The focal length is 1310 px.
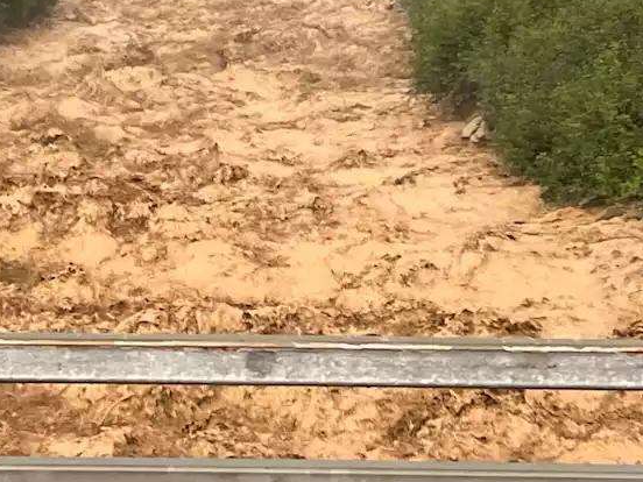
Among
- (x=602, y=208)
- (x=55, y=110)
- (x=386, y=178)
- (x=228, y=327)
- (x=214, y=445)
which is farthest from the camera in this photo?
(x=55, y=110)

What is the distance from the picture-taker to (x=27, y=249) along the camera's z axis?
14043 mm

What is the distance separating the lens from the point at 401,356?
4039 mm

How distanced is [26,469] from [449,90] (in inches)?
727

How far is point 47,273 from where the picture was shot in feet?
43.8

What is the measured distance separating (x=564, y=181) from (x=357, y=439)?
6876 mm

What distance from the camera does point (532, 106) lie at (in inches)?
668

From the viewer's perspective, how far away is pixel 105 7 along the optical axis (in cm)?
3955

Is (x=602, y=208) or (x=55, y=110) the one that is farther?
(x=55, y=110)

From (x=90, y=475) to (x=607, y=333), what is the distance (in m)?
8.02

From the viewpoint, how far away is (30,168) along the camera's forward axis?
17.1 metres

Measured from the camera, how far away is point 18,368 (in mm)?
3967

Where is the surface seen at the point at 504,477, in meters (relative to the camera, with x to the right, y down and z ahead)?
(0.56, 0.73, 4.12)

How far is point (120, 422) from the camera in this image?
31.7ft

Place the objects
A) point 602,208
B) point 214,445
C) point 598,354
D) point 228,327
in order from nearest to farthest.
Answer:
1. point 598,354
2. point 214,445
3. point 228,327
4. point 602,208

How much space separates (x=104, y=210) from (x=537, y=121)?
5574 mm

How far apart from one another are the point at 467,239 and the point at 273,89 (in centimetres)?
1135

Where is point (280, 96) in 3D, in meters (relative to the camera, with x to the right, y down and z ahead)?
(-0.78, -2.72, 24.43)

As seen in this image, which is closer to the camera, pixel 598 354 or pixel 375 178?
pixel 598 354

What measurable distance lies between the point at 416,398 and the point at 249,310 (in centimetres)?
261

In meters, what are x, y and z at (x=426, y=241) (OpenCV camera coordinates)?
(1.16, 0.00, 14.60)

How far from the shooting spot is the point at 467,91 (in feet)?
70.2

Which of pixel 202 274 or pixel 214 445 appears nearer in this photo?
pixel 214 445
